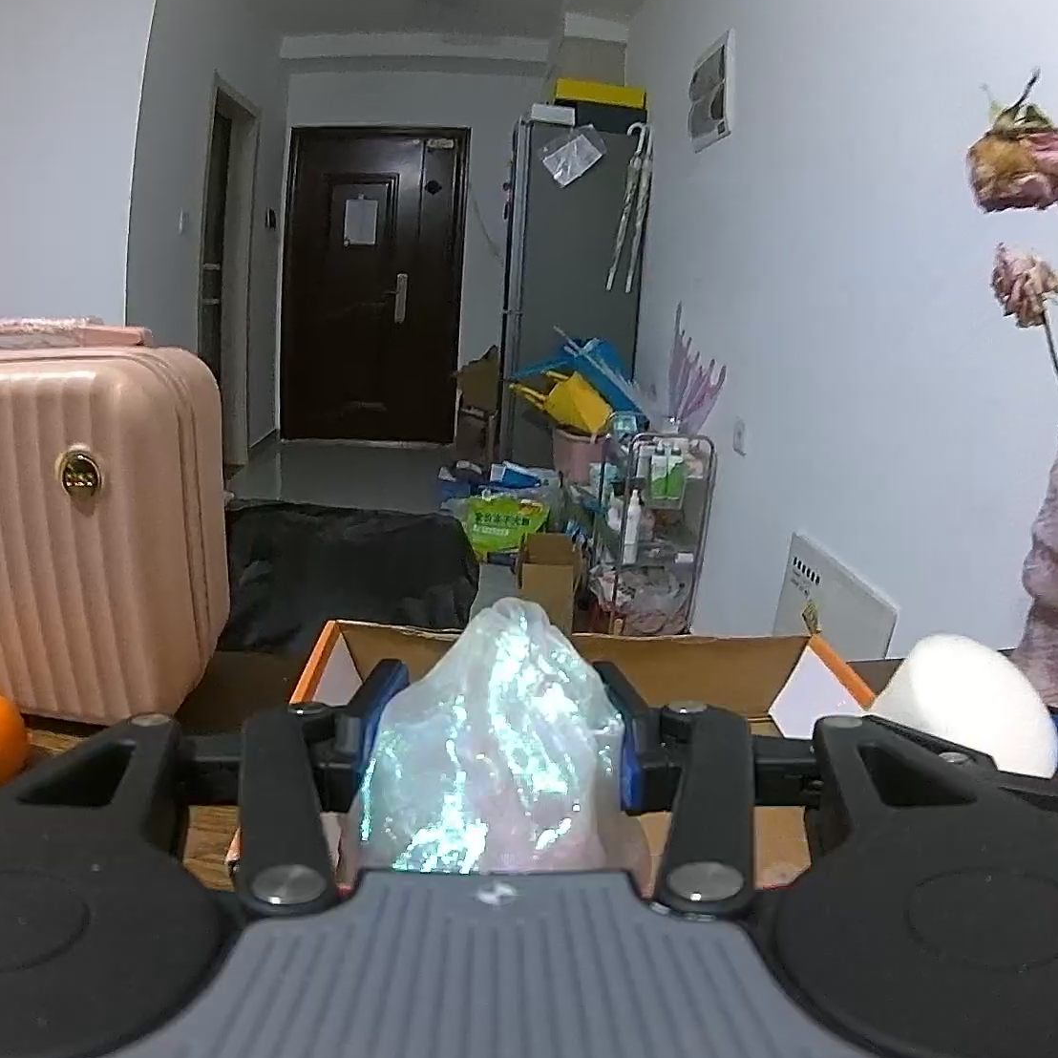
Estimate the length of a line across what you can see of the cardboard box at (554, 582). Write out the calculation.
Actual size ≈ 18.0 cm
Edge pixels: (516, 578), (576, 585)
Apparent size = √((576 − 516)² + (585 − 578)²) = 60 px
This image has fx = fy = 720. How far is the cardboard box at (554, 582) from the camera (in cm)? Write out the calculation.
Distance = focal length × actual size / apparent size = 720 × 18.0 / 60 = 216.0 cm
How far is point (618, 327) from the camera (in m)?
2.92
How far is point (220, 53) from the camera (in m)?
2.77
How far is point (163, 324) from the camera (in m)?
2.72
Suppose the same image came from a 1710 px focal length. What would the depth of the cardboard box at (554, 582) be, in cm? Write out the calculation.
Distance = focal length × actual size / apparent size = 1710 × 18.0 / 60 = 513.0 cm
